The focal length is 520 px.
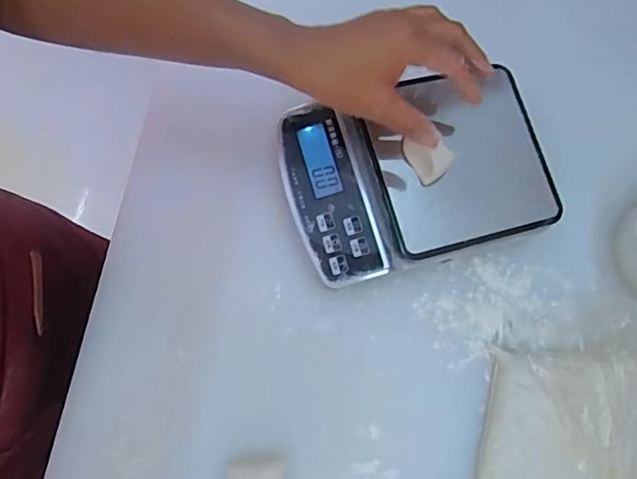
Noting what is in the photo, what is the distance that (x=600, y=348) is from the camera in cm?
42.9

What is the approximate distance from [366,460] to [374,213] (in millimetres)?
196

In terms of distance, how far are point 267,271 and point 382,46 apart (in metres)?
0.199

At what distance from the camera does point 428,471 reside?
41.6 cm

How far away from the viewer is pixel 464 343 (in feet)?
1.467

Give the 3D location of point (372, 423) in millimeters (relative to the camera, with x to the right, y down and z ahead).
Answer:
(43, 148, 417)

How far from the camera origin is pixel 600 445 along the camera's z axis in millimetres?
402

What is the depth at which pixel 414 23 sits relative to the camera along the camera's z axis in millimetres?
347

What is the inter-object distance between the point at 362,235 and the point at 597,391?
22.4cm

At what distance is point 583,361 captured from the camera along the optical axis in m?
0.426

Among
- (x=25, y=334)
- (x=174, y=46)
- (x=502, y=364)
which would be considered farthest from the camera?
(x=502, y=364)

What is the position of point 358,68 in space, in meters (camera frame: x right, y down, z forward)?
(0.026, -0.110, 0.334)

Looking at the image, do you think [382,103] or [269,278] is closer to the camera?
[382,103]

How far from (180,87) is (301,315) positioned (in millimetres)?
212

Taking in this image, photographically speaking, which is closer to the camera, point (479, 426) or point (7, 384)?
point (7, 384)

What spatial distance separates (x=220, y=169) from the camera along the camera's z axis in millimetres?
439

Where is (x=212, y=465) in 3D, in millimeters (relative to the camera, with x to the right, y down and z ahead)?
(-80, 172, 395)

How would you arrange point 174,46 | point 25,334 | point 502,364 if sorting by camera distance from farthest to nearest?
point 502,364 > point 25,334 > point 174,46

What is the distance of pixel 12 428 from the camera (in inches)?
15.11

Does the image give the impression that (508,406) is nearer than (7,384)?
No

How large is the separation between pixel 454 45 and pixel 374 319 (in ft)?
0.724

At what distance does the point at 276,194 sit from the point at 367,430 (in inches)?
8.07

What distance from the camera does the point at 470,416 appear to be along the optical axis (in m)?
0.432
